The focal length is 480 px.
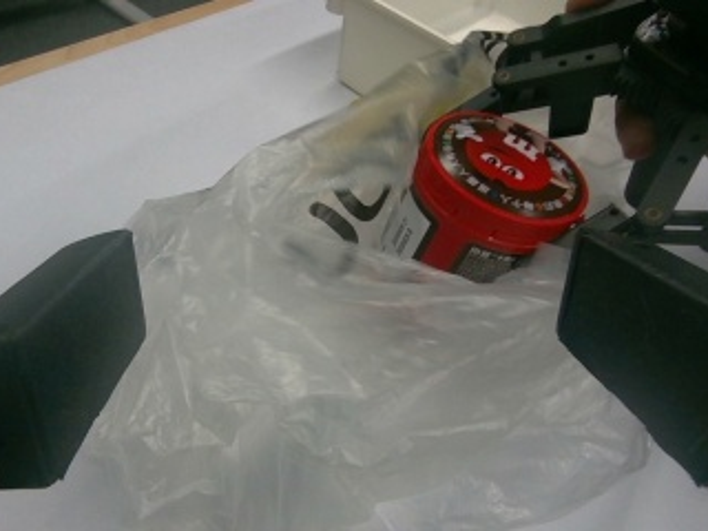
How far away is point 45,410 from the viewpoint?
60 mm

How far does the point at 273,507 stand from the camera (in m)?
0.188

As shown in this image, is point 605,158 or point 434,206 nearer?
point 434,206

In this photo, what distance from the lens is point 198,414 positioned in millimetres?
199

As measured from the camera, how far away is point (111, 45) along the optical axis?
39.3cm

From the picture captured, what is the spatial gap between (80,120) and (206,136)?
0.282 ft

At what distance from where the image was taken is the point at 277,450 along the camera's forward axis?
19.6cm

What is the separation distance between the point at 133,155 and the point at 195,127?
2.08 inches

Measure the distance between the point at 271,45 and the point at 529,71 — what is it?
0.304 m

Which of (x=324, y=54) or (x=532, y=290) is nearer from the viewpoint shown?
(x=532, y=290)

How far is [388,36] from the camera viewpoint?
35.2cm

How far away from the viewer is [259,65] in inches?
16.26

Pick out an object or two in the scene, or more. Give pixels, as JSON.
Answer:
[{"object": "clear plastic bag", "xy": [315, 408]}]

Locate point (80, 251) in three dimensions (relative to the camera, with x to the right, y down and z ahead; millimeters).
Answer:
(-44, -2, 74)

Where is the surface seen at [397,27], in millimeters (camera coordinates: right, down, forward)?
(30, -169, 343)

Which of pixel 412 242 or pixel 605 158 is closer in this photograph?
pixel 412 242

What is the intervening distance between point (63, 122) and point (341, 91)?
220 mm

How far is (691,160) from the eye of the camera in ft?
0.574
